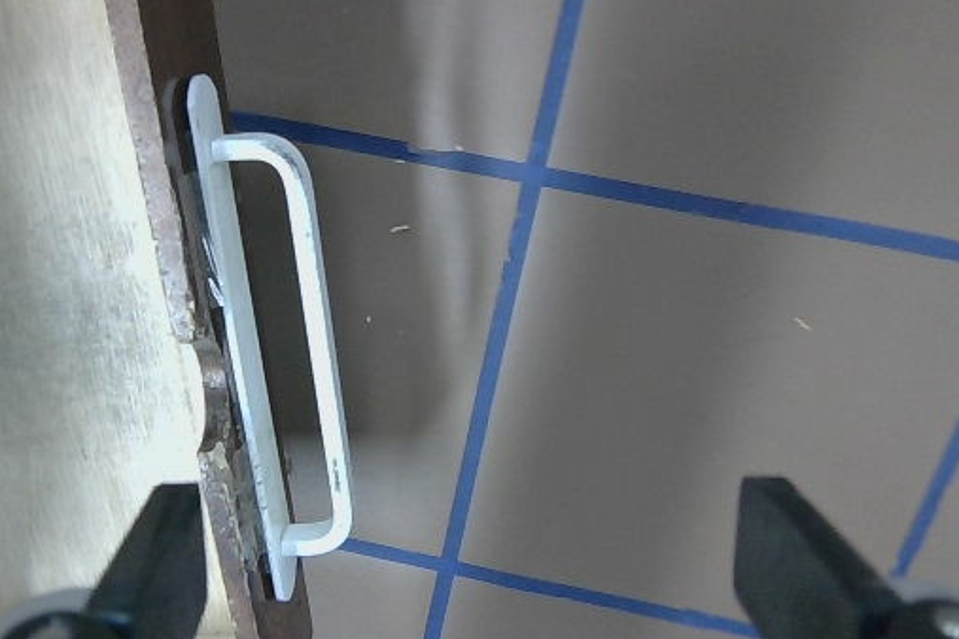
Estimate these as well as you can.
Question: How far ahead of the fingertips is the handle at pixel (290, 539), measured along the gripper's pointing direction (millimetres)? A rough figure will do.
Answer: 168

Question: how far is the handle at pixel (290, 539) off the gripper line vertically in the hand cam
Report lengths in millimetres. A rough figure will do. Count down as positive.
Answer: 98

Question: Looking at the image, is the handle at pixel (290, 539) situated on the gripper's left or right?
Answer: left

